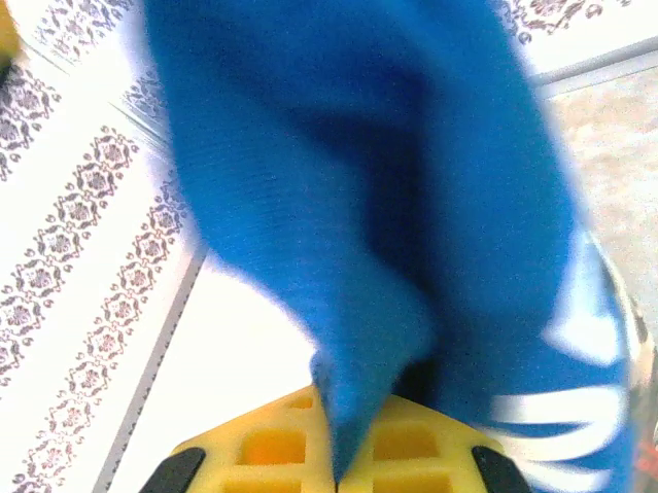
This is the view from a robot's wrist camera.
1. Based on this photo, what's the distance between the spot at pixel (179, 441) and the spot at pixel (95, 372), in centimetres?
22.5 cm.
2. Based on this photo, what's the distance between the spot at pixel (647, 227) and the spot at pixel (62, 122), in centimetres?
77.0 cm.
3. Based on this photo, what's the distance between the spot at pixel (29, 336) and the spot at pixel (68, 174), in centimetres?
25.6 cm.
